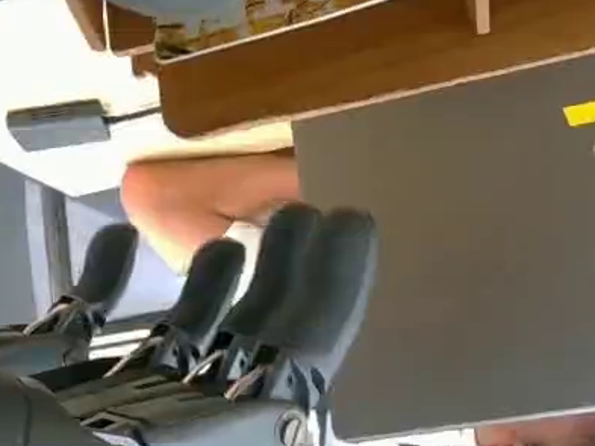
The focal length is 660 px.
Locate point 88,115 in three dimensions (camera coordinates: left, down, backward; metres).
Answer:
(0.163, -0.084, -0.495)

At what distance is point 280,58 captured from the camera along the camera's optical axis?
19.9 cm

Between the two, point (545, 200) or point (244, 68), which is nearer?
point (244, 68)

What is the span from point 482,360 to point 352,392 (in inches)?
2.30

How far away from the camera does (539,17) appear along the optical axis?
187 mm

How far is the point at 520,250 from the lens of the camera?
1.043ft

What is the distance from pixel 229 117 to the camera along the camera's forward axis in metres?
0.20

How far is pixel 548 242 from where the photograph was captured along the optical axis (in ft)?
1.04

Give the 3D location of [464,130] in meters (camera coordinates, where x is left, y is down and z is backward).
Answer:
(-0.089, -0.050, -0.361)

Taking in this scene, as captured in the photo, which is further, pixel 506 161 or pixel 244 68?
pixel 506 161

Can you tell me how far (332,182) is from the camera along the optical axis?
1.202ft

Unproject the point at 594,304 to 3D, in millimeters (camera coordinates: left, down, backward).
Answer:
(-127, 35, -297)

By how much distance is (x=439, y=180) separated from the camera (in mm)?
348

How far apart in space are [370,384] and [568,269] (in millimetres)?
103

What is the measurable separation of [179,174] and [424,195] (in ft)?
1.22

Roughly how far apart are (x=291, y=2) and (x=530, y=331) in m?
0.22

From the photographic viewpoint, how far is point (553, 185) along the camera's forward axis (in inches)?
13.02

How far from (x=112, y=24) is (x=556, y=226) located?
0.23m

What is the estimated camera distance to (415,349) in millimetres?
306

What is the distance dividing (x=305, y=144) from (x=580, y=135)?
5.73 inches
